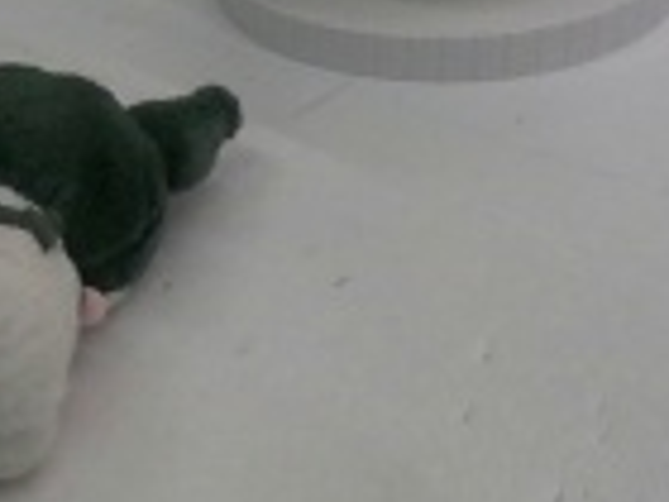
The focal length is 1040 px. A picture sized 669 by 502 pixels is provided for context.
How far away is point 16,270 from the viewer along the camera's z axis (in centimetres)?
19.4

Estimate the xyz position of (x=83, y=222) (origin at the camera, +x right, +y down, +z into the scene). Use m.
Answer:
(-0.055, -0.006, 0.224)

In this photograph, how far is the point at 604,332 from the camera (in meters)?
0.241

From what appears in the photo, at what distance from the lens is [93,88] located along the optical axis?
9.62 inches

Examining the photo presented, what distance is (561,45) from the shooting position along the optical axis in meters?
0.331

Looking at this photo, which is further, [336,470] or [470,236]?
[470,236]

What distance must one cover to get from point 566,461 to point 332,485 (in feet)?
0.157

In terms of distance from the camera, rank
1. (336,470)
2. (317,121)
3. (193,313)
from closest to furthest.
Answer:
(336,470)
(193,313)
(317,121)

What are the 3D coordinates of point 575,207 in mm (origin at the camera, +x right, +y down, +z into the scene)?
(62, -11, 278)

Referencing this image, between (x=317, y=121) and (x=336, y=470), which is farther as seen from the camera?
(x=317, y=121)

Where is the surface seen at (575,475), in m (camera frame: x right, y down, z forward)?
(0.048, 0.045, 0.209)

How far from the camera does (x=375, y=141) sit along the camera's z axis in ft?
1.010

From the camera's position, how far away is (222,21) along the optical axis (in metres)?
0.371

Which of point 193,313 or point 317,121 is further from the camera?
point 317,121

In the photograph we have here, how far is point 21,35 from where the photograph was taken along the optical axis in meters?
0.369

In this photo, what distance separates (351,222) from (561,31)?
4.01 inches

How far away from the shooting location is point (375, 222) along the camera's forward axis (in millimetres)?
277

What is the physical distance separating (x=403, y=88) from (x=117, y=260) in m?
0.129

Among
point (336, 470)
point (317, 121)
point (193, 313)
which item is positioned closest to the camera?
point (336, 470)

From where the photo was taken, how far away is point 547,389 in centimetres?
22.7

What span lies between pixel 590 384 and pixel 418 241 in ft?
0.205

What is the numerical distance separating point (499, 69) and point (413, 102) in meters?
0.030

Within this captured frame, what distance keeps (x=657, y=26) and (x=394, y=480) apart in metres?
0.207
